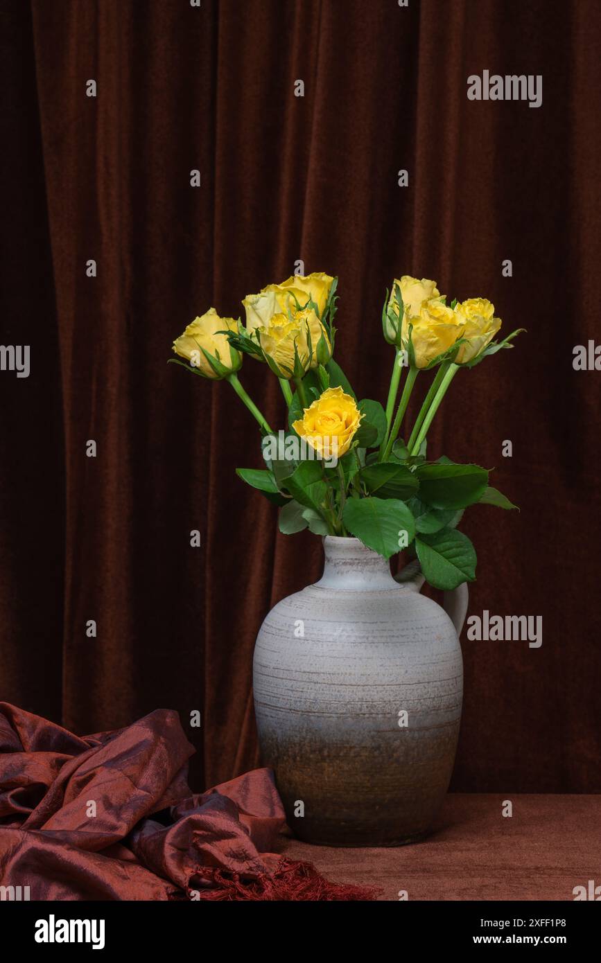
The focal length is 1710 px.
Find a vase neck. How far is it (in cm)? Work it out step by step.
Position in the image: (353, 567)
Endpoints: (324, 555), (398, 585)
Apparent size = √((398 − 324)² + (585 − 555)²) = 80 px
Actual size ≈ 6.6 cm
Depth = focal length × actual size / apparent size = 1710 × 6.6 / 80 = 141.1 cm
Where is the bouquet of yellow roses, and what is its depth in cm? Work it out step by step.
Position in the image: (351, 432)
Endpoints: (261, 291), (475, 568)
Apparent size = √((475 − 261)² + (568 − 291)²) = 350 px
Actual size ≈ 28.7 cm
Depth = focal length × actual size / apparent size = 1710 × 28.7 / 350 = 140.2 cm
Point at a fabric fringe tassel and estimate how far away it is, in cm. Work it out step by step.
Position in the image: (276, 886)
Endpoints: (189, 882), (380, 890)
Apparent size = √((380 − 189)² + (890 − 882)²) = 191 px
Actual size ≈ 14.4 cm
Depth = focal length × actual size / apparent size = 1710 × 14.4 / 191 = 128.9 cm
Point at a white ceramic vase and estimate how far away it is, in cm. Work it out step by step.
Position in the image: (360, 700)
Endpoints: (358, 844), (360, 544)
Apparent size = √((360 − 358)² + (844 − 544)²) = 300 px
Actual size ≈ 24.6 cm
Depth = focal length × actual size / apparent size = 1710 × 24.6 / 300 = 140.2 cm
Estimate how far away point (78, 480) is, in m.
1.712
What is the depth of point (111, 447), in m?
1.694
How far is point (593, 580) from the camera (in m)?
1.661
